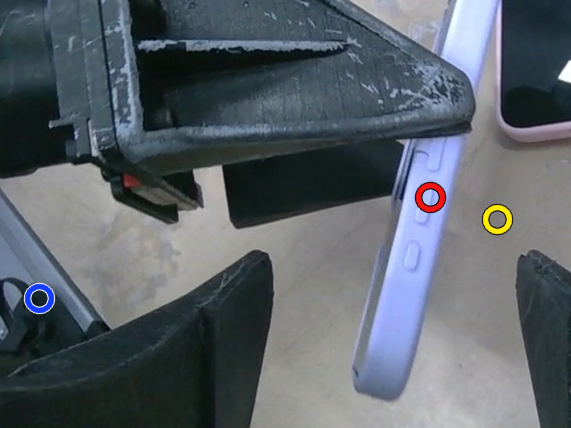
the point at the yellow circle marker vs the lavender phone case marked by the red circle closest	The lavender phone case marked by the red circle
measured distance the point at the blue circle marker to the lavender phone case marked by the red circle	35 cm
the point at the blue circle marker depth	42 cm
